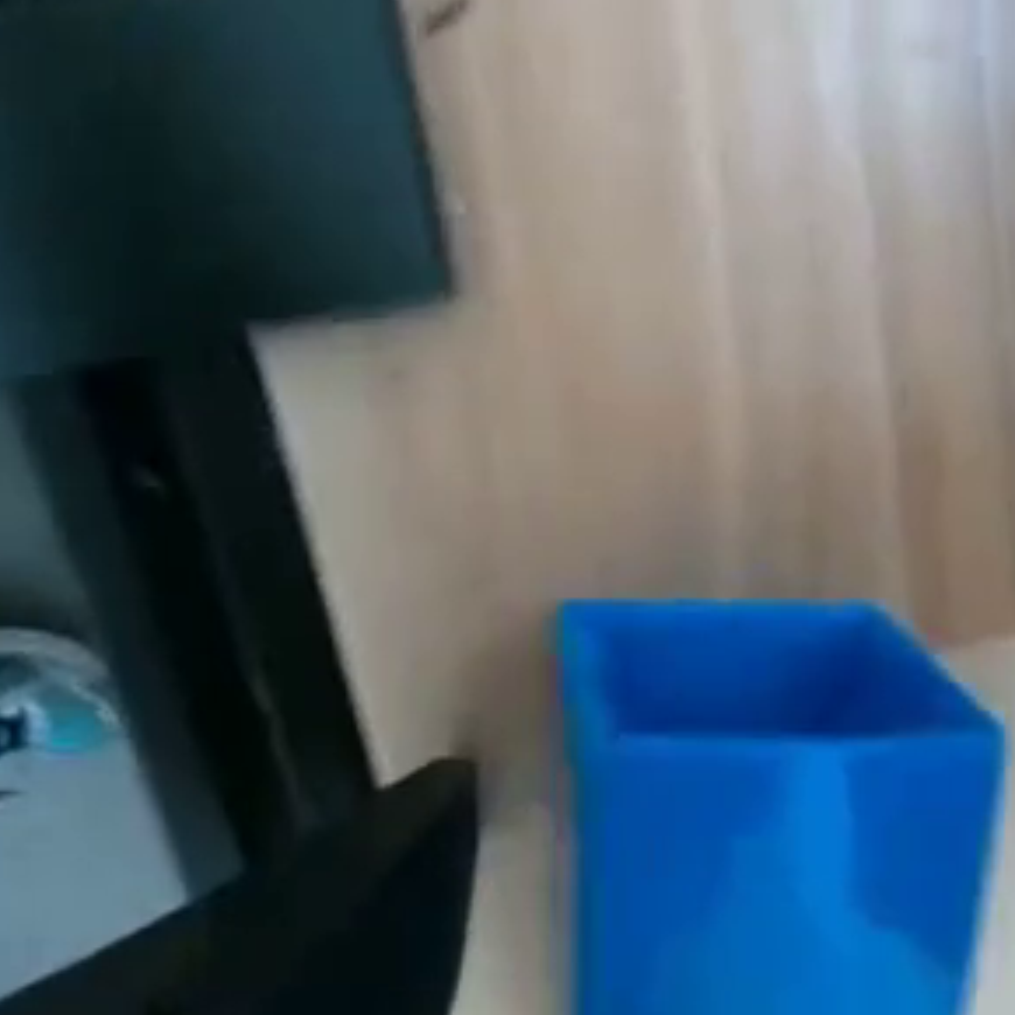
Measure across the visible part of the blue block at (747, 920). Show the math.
Real span: about 3.0 cm
Edges: (575, 920), (978, 920)
Apparent span = 978 - 575 = 403 px
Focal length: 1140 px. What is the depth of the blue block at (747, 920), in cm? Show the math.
Distance = focal length * real span / apparent span = 1140 * 3.0 / 403 = 8.5 cm
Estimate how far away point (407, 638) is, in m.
0.10
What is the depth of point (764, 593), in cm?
10.9
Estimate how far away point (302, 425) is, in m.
0.10
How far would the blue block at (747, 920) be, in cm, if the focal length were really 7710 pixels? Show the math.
Distance = focal length * real span / apparent span = 7710 * 3.0 / 403 = 57.4 cm
